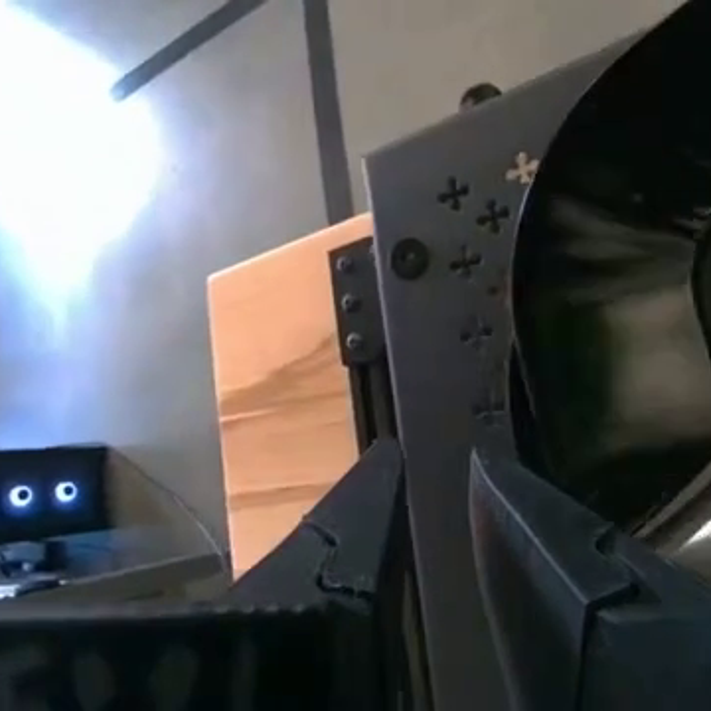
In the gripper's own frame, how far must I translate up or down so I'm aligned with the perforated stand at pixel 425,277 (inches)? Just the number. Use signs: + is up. 0.9
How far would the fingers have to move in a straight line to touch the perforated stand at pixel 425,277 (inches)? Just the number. 2.0
